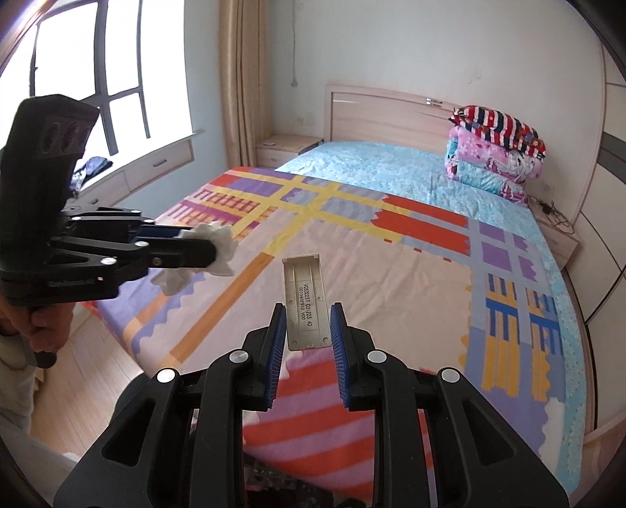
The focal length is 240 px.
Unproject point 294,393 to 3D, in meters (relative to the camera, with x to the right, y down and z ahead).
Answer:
(-0.018, 0.134, 0.205)

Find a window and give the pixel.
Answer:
[90, 78]

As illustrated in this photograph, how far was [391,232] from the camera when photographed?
0.385m

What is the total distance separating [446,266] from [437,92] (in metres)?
1.728

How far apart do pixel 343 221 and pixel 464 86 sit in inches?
68.76

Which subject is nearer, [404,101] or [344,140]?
[404,101]

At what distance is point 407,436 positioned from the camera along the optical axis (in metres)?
0.044

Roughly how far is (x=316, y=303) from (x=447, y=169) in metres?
1.618

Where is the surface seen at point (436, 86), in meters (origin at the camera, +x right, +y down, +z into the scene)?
(0.916, -1.251, 1.272)

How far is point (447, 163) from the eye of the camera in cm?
139.5

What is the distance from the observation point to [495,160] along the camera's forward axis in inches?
40.67

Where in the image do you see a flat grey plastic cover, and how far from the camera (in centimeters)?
(302, 289), 13.8 centimeters

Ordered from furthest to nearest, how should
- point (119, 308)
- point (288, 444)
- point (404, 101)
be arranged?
point (404, 101), point (119, 308), point (288, 444)

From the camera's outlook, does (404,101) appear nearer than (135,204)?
No

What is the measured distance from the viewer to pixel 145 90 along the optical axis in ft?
4.448

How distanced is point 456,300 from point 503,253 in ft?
0.598

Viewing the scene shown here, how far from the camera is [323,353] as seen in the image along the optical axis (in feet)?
0.781

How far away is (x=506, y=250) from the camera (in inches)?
13.60

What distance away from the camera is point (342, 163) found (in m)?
1.367
